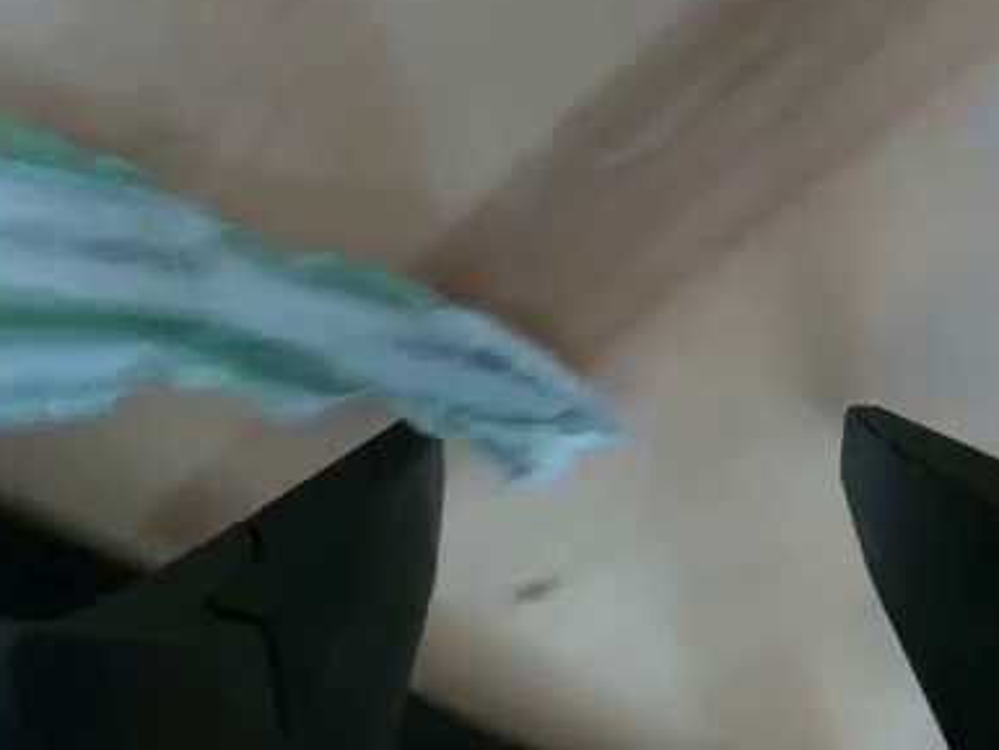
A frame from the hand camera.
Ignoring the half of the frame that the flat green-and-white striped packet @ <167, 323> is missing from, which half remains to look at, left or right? left
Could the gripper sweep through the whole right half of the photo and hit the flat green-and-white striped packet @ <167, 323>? no
